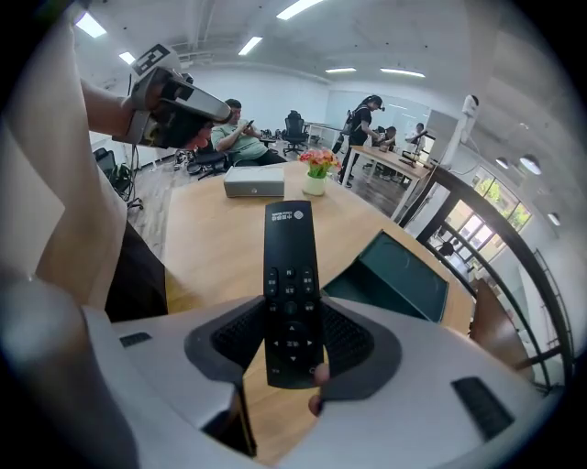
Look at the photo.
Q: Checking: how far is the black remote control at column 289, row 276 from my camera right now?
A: Roughly 10.0 centimetres
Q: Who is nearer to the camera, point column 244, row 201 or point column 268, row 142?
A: Point column 244, row 201
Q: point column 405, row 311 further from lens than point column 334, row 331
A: Yep
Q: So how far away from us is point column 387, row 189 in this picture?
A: Roughly 251.5 centimetres
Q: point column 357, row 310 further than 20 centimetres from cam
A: Nope
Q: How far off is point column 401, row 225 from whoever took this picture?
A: Roughly 76.4 centimetres
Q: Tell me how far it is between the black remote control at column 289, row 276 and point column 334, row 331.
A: Roughly 4.9 centimetres
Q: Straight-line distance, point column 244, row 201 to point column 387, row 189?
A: Roughly 304.8 centimetres
